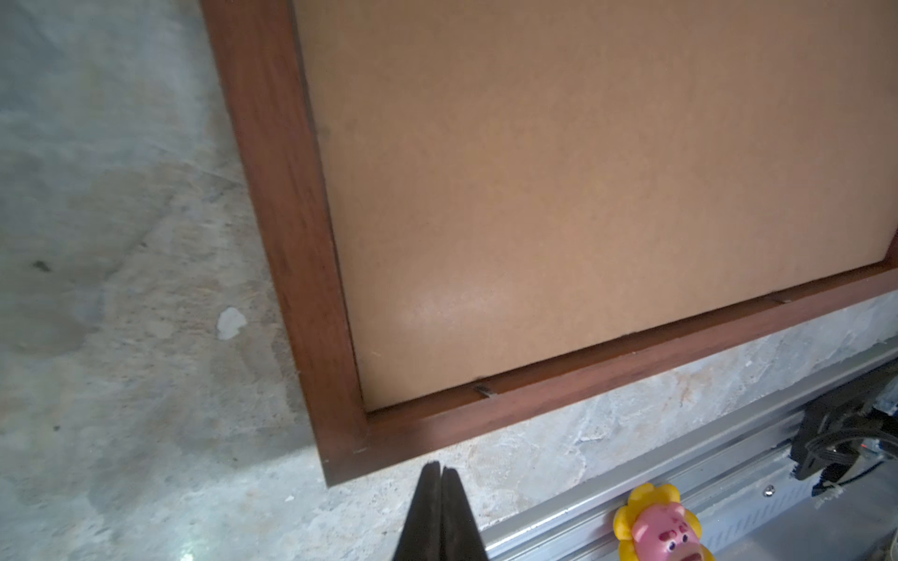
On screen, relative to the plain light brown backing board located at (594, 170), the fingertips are lower.
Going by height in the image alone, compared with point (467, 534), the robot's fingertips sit higher.
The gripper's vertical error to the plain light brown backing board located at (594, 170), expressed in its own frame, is 76 millimeters up.
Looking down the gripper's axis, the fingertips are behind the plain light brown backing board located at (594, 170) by 41 millimeters.
